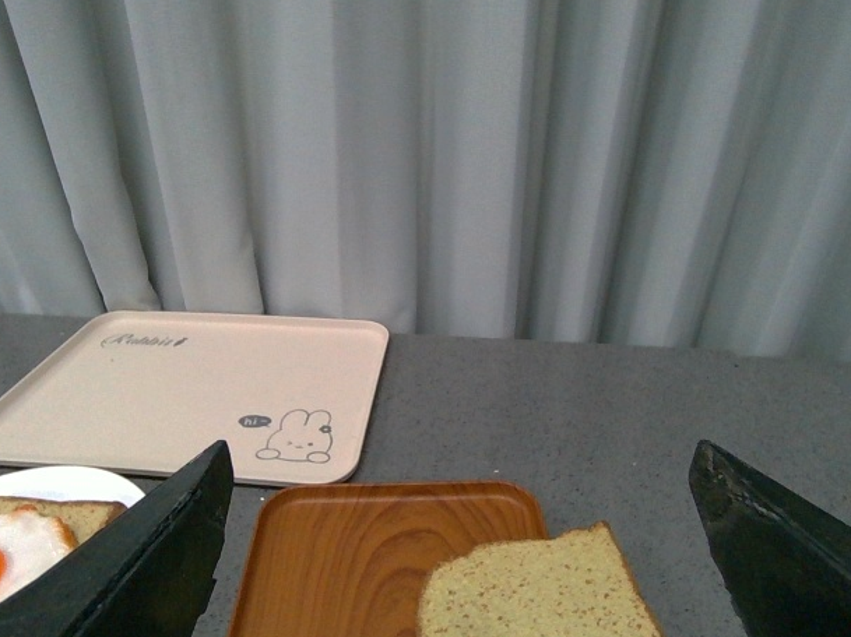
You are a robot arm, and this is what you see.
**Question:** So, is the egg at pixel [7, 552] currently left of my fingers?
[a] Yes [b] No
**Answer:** [a]

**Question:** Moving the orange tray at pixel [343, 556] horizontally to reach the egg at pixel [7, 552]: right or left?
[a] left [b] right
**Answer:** [a]

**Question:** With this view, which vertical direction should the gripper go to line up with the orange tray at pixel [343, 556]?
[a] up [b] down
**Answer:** [b]

